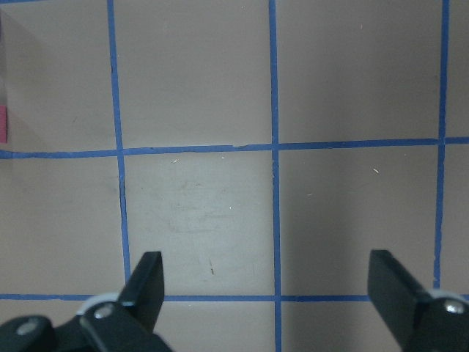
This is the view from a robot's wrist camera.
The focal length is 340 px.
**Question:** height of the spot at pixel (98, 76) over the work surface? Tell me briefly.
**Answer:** Measured up from the work surface, the spot at pixel (98, 76) is at 0.0 centimeters.

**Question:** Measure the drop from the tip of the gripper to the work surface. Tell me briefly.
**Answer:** To bring its tips level with the work surface, the hand must descend 36.0 centimeters.

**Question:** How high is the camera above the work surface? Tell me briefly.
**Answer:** The lens's height over the work surface is 51.5 centimeters.

